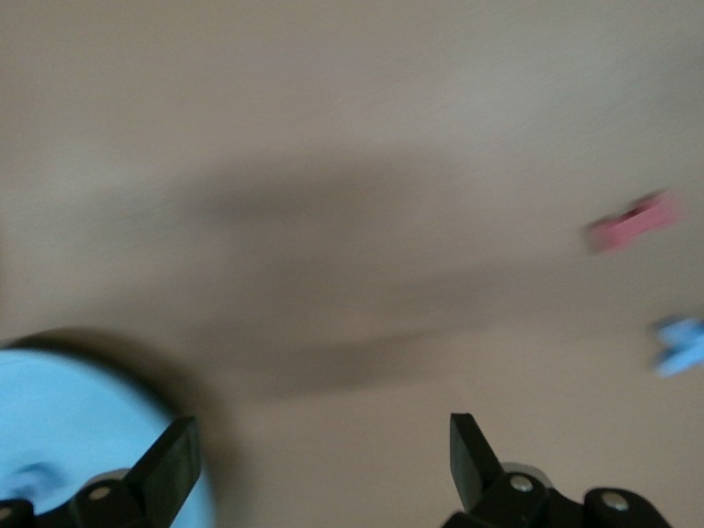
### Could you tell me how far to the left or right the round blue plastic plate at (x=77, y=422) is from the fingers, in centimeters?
left 15.6

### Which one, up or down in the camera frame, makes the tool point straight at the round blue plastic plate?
down

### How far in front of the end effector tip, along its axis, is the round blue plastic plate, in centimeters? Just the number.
8.8

